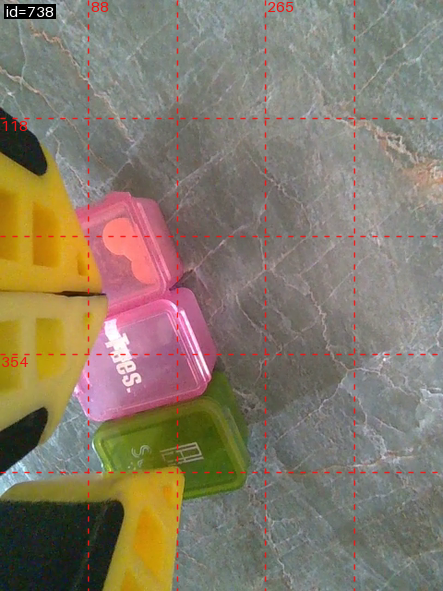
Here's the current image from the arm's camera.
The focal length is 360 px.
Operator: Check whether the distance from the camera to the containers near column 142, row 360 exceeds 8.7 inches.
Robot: No.
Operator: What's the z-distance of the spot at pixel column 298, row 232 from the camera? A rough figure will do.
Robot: 4 inches.
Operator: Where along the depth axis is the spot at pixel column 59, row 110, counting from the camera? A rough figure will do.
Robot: 4 inches.
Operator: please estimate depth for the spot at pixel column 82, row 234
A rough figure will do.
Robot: 3 inches.
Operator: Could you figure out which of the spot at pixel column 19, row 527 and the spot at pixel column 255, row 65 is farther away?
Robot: The spot at pixel column 255, row 65.
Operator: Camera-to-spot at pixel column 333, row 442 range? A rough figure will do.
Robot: 5 inches.
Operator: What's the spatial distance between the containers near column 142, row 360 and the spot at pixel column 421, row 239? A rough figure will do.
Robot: 3 inches.
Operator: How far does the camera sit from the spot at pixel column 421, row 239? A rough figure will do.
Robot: 4 inches.
